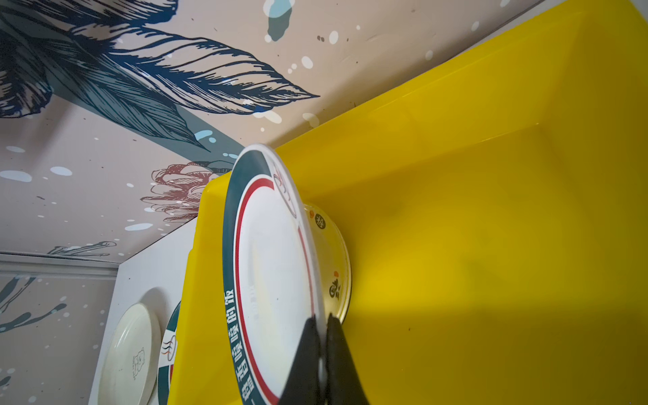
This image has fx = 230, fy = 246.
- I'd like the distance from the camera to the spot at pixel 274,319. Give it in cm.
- Approximately 17.3 centimetres.
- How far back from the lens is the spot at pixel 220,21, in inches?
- Approximately 8.7 inches.
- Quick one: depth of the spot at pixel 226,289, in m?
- Approximately 0.223 metres.
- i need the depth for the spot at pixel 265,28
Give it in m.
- Approximately 0.230 metres.
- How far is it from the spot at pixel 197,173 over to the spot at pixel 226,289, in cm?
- Approximately 25.0 centimetres.
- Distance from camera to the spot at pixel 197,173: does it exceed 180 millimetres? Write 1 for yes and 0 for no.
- 1
